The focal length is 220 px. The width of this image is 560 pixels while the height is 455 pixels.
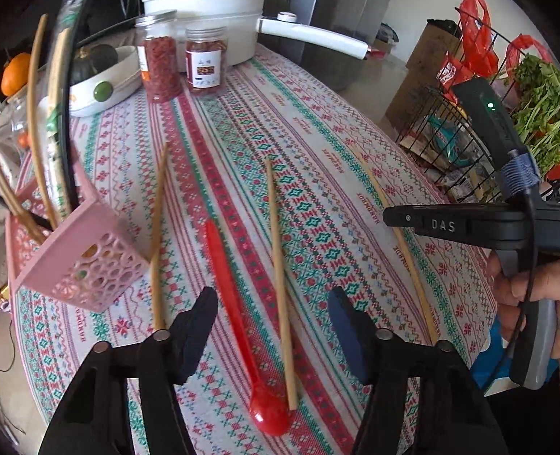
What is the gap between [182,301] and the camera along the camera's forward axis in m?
0.155

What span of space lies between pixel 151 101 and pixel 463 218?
38.8cm

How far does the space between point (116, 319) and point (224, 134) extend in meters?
0.231

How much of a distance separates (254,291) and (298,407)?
4.01 inches

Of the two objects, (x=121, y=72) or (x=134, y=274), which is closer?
(x=134, y=274)

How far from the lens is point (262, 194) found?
214mm

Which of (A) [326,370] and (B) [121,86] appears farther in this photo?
(B) [121,86]

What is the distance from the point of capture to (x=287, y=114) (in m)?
0.286

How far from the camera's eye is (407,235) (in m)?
0.214

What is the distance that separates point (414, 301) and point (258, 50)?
0.564 meters

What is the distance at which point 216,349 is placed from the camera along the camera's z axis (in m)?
0.142

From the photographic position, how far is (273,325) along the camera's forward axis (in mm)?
158

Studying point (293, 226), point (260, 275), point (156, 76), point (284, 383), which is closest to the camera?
point (284, 383)

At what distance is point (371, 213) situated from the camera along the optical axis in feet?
0.730

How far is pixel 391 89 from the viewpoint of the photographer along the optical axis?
125.8 centimetres

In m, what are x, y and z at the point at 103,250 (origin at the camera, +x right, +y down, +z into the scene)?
(-0.108, 0.013, 0.104)

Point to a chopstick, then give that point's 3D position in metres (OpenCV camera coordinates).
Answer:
(281, 279), at (0.001, 0.041, 0.172)

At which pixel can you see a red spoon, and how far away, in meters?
(244, 337), 0.150 meters

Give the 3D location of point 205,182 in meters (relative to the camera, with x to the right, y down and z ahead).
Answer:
(-0.074, -0.045, 0.209)

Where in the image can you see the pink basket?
[81, 257]

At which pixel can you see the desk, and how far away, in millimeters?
(354, 170), 251 millimeters
